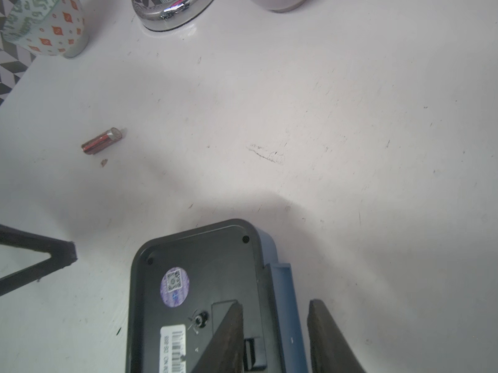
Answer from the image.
> Moving forward 30 cm along where it's aimed, does the hand stay short of the battery? Yes or no?
no
> Identify whether the battery is left or right of the gripper in the image. Tell me briefly.
To line up with the battery, the gripper must shift left.
> Homework: given the wrist camera view, must the robot's hand move up or down to point directly at the battery? Tell me briefly.
From the wrist cam's viewpoint, getting the tool on the battery means going up.
